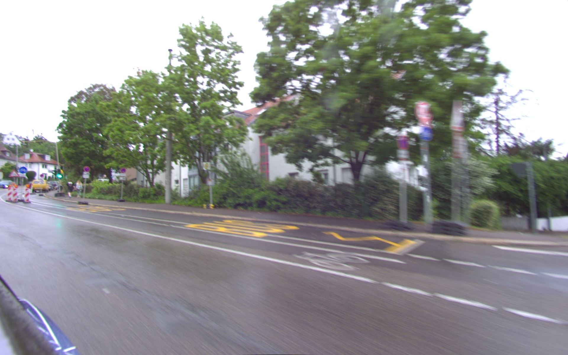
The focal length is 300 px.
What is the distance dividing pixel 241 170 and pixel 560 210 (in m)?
31.1

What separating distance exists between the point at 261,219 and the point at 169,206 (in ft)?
31.7

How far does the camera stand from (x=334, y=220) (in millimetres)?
10444

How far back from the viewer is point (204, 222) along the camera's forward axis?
37.1 feet

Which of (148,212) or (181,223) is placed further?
(148,212)

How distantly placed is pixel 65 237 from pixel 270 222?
6.23 metres

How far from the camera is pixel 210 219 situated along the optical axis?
41.3 ft

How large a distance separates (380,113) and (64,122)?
35.5 m

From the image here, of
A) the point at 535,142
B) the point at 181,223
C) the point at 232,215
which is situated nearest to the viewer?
the point at 181,223

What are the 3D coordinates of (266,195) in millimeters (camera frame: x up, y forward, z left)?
(-884, 14105, 632)

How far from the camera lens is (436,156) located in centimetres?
1160

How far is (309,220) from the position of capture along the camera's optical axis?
1050cm

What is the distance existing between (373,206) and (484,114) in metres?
4.68

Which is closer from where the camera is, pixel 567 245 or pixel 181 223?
pixel 567 245

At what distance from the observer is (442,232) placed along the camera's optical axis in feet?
25.2

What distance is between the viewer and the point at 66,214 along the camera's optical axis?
49.4ft

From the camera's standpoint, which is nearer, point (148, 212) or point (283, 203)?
point (283, 203)

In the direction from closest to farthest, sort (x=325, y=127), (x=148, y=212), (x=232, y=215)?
(x=325, y=127)
(x=232, y=215)
(x=148, y=212)

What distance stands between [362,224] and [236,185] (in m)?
7.97

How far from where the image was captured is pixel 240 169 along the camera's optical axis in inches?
583

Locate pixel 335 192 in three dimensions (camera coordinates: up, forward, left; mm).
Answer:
(-640, 12069, -2266)

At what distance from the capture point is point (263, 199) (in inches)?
563

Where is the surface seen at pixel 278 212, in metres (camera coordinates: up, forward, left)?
(-1.59, 13.39, 0.05)
